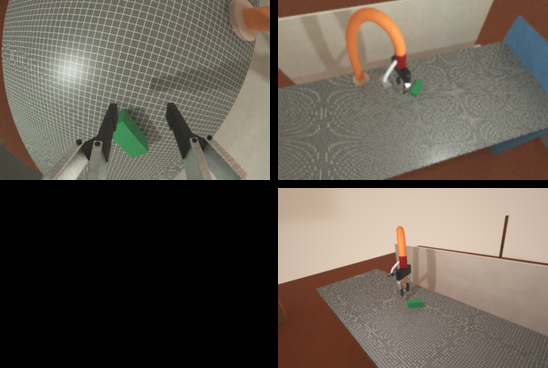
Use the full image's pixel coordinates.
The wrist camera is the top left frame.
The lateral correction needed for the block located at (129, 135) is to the left.
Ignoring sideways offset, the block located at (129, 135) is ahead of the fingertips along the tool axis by 2cm.
